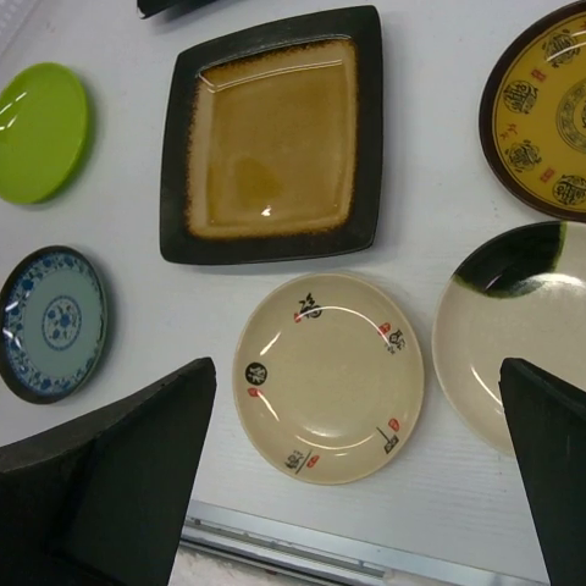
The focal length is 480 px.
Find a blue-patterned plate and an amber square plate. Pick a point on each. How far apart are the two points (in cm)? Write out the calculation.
Blue-patterned plate: pixel (53, 314), depth ≈ 46.2 cm
Amber square plate: pixel (272, 149), depth ≈ 39.2 cm
Gap in the image plane ≈ 26.6 cm
Depth gap = 46.2 - 39.2 = 7.0 cm
Distance = √(gap in the image plane² + depth gap²) = √(26.6² + 7.0²) = 27.5 cm
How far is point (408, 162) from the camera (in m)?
0.356
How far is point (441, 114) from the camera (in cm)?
35.2
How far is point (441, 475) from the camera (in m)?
0.321
